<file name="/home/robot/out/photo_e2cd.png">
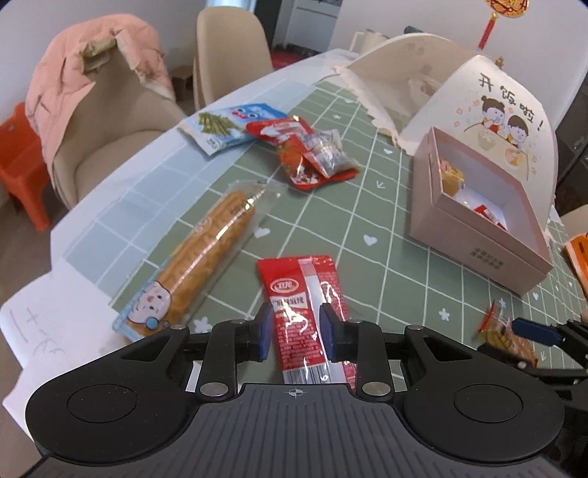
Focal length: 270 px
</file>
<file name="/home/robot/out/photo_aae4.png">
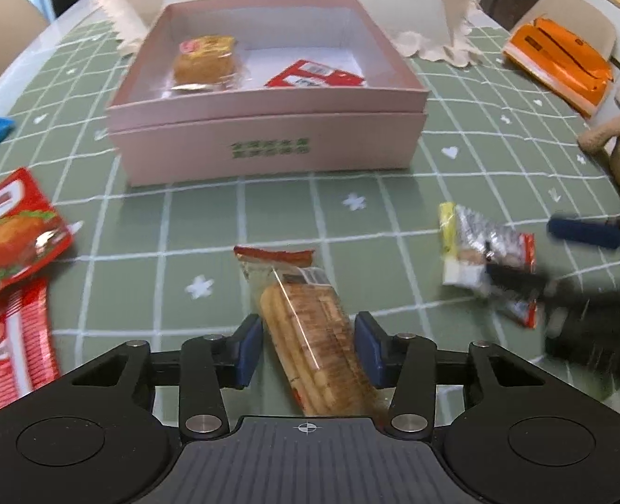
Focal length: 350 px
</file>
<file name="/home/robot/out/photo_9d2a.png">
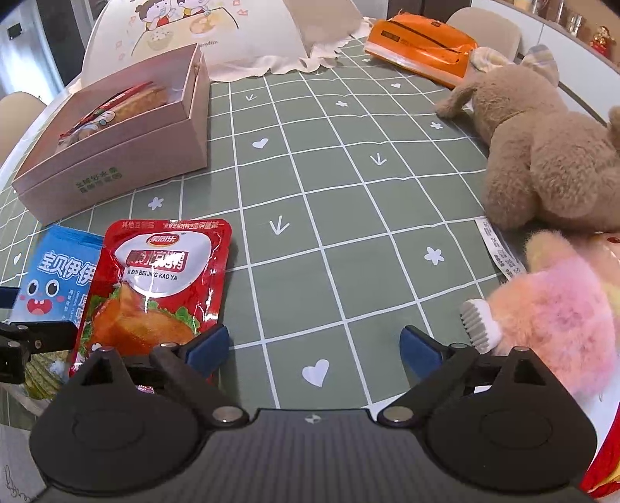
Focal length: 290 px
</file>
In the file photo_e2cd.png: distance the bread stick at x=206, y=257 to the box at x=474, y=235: 26.2 centimeters
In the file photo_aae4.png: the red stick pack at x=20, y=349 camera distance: 14.0 centimeters
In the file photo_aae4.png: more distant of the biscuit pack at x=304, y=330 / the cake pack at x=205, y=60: the cake pack
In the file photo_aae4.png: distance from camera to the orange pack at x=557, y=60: 32.3 centimeters
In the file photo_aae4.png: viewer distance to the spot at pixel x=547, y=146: 28.7 centimeters
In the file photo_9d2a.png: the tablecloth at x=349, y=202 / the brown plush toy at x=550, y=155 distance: 14.9 centimeters
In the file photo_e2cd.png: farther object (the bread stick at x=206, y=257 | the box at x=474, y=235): the box
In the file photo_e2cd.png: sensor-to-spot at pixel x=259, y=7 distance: 243.1 centimeters
